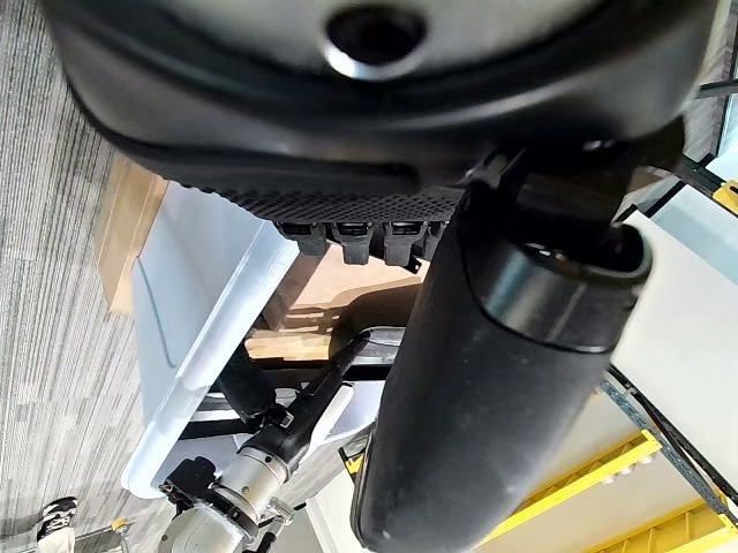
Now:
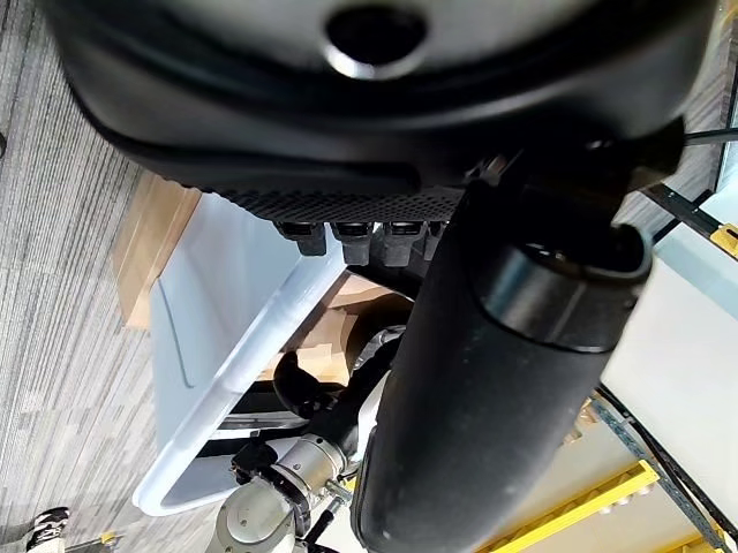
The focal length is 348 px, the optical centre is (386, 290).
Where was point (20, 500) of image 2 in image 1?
[26, 492]
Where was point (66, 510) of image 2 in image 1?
[73, 500]
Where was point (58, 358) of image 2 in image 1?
[49, 348]
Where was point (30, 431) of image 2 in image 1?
[29, 423]
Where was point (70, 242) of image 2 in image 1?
[48, 226]
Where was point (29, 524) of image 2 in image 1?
[38, 515]
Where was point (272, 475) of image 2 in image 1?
moved
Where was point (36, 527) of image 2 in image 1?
[45, 517]
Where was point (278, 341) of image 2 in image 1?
[257, 312]
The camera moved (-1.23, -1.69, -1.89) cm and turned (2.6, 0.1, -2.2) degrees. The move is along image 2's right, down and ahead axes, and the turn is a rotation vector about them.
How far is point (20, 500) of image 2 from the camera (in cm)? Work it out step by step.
In image 1: (26, 492)
Lens distortion: too large to triangulate
Estimated depth ~ 95.2 cm
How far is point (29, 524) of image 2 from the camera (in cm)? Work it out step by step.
In image 1: (38, 515)
Lens distortion: too large to triangulate
Estimated depth ~ 105.8 cm
